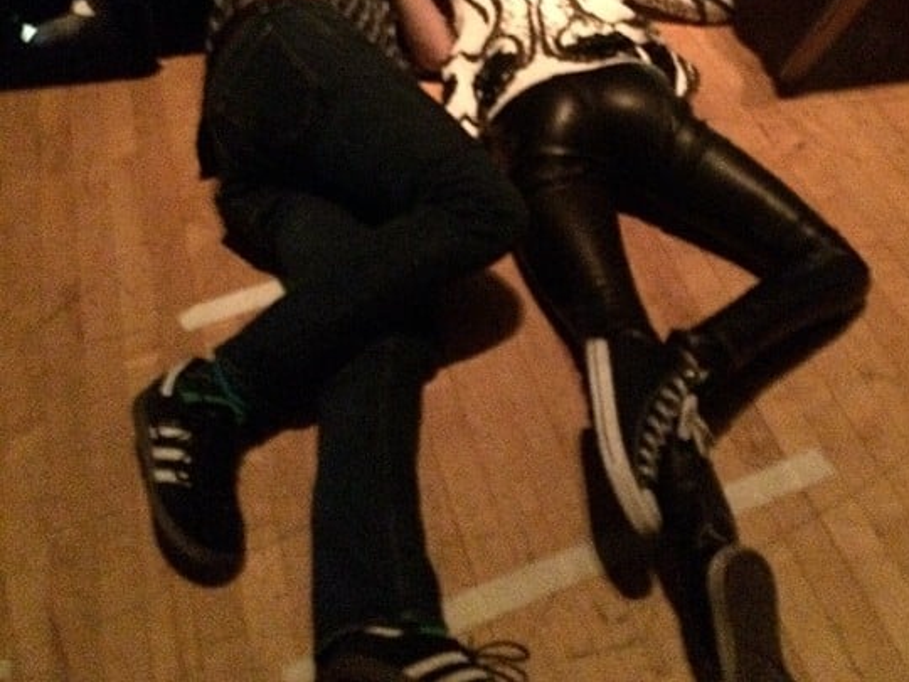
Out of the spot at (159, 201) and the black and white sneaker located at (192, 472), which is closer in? the black and white sneaker located at (192, 472)
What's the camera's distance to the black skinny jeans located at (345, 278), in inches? 83.8 in
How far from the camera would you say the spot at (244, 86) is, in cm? 225.0 cm
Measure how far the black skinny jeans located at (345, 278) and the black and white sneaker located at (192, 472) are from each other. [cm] 29.9 cm
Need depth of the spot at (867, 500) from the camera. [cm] 212.0 cm
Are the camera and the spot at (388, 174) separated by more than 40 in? yes
